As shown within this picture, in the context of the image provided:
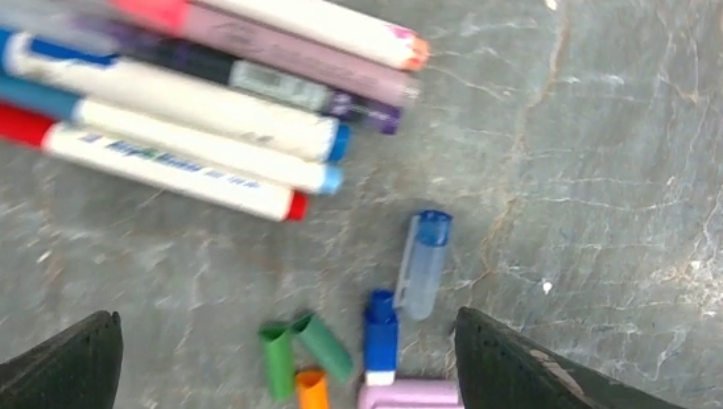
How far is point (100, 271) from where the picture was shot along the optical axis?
21.4 centimetres

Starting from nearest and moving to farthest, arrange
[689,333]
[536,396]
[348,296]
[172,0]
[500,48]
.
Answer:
1. [536,396]
2. [172,0]
3. [500,48]
4. [348,296]
5. [689,333]

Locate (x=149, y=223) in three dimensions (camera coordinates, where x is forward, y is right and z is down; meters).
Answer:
(0.210, -0.081, 0.007)

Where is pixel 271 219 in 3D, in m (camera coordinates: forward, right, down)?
(0.215, -0.035, 0.006)

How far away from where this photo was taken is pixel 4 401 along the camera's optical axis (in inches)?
3.15

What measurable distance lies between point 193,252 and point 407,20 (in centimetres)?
11.4

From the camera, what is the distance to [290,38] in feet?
0.61

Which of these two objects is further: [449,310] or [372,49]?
[449,310]

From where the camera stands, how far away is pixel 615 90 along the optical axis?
0.701 ft

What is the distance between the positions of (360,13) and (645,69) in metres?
0.10

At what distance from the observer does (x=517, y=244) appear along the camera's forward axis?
0.23 meters

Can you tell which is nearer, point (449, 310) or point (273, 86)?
point (273, 86)

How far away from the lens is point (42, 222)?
0.20 meters

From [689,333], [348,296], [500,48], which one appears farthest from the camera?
[689,333]

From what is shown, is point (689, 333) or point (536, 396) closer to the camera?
point (536, 396)

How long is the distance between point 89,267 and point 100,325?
101 mm

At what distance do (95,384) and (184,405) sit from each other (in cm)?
13.1

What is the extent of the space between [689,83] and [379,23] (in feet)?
0.37

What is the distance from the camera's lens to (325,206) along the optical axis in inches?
8.48

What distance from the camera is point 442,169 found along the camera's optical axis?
8.50 inches

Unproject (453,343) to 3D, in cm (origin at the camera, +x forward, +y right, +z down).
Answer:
(24.0, 3.8, 5.8)

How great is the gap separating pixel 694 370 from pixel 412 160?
159 mm

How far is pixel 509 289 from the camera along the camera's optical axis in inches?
9.26
